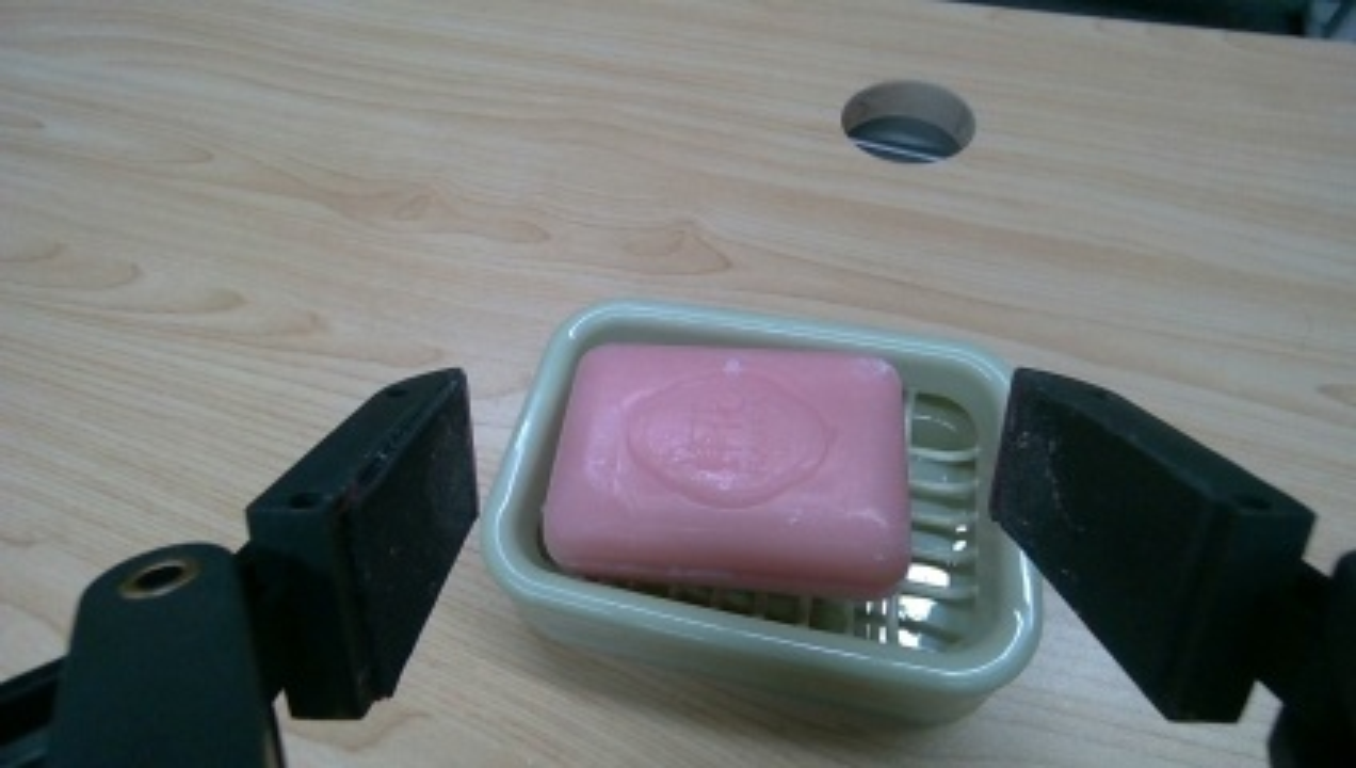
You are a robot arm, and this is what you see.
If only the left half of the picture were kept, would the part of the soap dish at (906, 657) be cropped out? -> yes
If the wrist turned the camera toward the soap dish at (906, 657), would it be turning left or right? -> right
